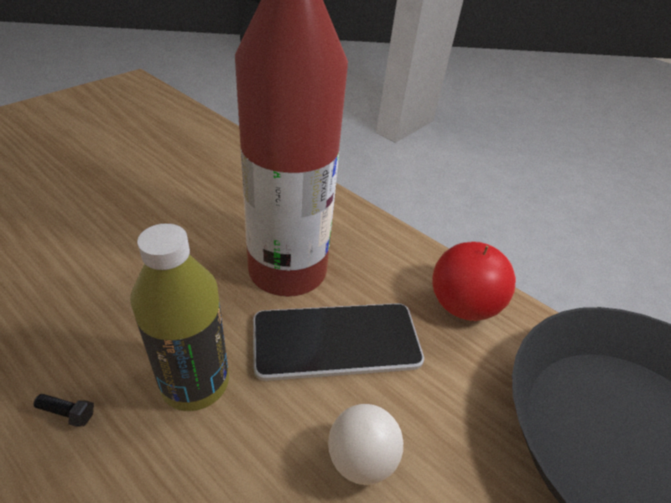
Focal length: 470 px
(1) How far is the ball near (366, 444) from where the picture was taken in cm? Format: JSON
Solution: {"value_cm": 32.9}
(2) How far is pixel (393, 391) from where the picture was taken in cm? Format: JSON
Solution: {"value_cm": 42.2}
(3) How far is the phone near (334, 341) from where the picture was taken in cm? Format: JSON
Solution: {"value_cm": 44.6}
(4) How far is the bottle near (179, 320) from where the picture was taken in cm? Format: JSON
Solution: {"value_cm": 31.4}
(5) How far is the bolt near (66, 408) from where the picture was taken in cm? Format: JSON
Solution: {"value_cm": 37.1}
